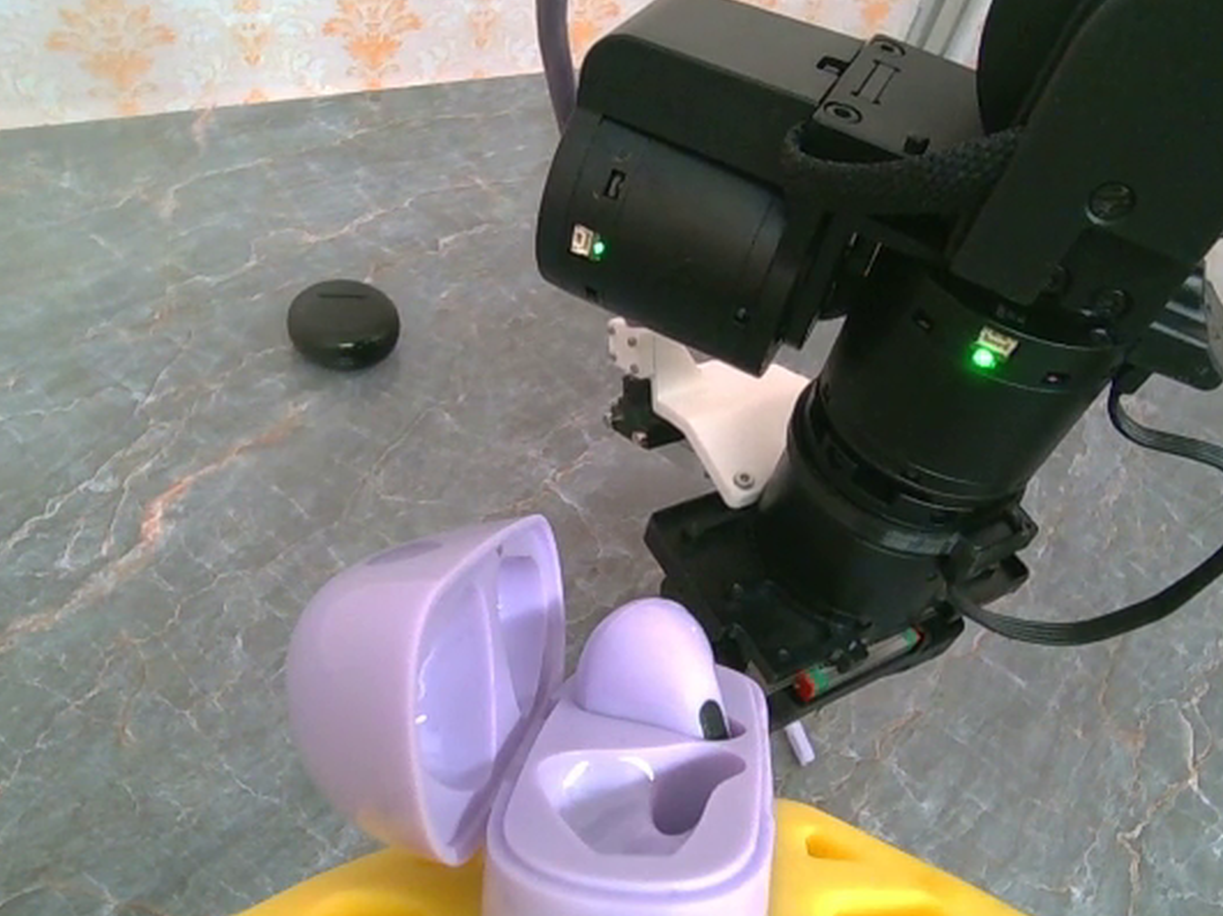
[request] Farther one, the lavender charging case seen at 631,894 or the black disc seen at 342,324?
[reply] the black disc
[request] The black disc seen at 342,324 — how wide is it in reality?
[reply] 49 mm
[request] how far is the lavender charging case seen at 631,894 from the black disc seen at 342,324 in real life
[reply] 383 mm
